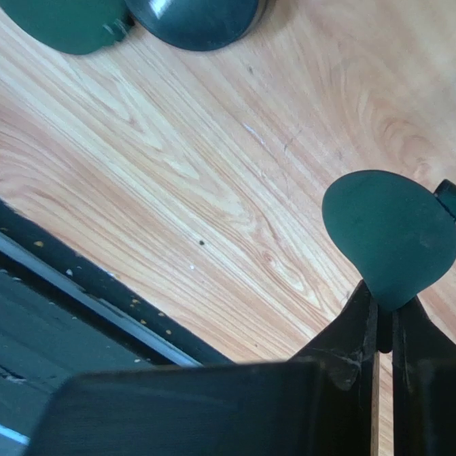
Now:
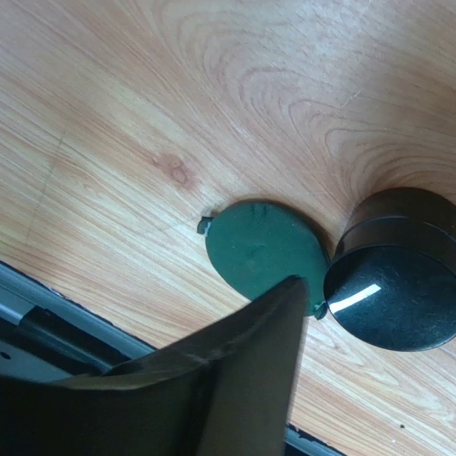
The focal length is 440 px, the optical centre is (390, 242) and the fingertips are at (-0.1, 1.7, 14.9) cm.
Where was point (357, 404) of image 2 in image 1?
[153, 211]
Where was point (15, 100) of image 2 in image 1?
out of view
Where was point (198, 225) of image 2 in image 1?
out of view
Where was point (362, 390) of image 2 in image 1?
[159, 188]
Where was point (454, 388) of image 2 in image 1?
[256, 183]
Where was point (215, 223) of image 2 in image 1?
out of view
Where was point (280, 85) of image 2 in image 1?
out of view
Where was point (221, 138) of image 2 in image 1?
out of view
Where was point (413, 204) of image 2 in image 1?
out of view
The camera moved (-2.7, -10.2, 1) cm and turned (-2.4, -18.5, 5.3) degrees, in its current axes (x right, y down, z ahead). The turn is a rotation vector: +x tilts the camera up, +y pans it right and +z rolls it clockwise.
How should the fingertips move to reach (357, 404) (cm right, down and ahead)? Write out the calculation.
Match in image 1: (153, 211)
Lens distortion: small
Without the rotation = (153, 211) rotated by (2.4, 18.5, -5.3) degrees = (311, 210)
Shift in y = 210 − 404 = -194 px
Pixels from centre = 210 − 242 = -32 px
Depth = (focal length × move down − pixels from centre × move ahead) ÷ shift = (440 × (-10.2) − (-32) × 1) ÷ (-194) = (-4488 − (-32)) ÷ (-194) = -4456 ÷ (-194) = 23.0 cm
Right of the camera = (x − centre x) × depth ÷ focal length = (357 − 390) × 23.0 ÷ 440 = -1.7 cm
Down from the camera = (y − centre y) × depth ÷ focal length = (404 − 242) × 23.0 ÷ 440 = 8.5 cm
Offset = (right, down, depth) − fingertips = (-1.7, 8.5, 23.0) − (-0.1, 1.7, 14.9) = (-1.6, 6.8, 8.1) cm
Would closing now pinch that exact spot? no
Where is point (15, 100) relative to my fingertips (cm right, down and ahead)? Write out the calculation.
Match in image 1: out of view, so can't triangulate
Estimated depth ≈ 15.3 cm
Right of the camera ≈ -13.3 cm
Down from the camera ≈ -5.0 cm
Offset = (right, down, depth) − fingertips = (-13.3, -5.0, 15.3) − (-0.1, 1.7, 14.9) = (-13.2, -6.7, 0.4) cm
Would closing now pinch that exact spot? no
